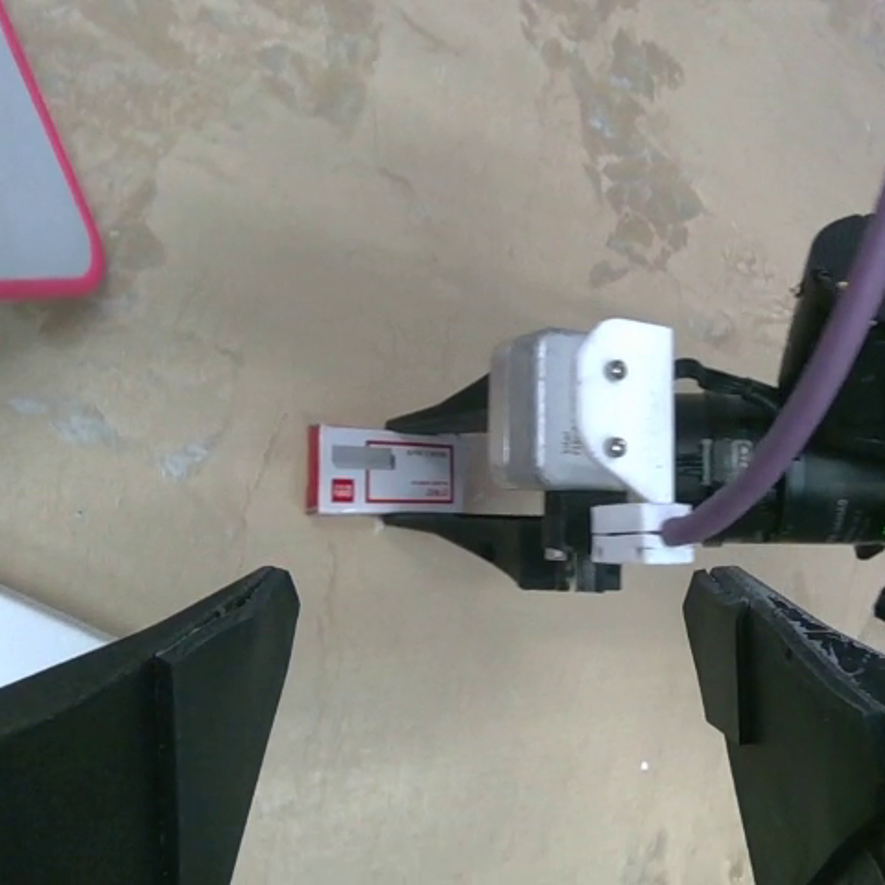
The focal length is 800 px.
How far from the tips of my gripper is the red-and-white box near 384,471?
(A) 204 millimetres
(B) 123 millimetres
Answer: A
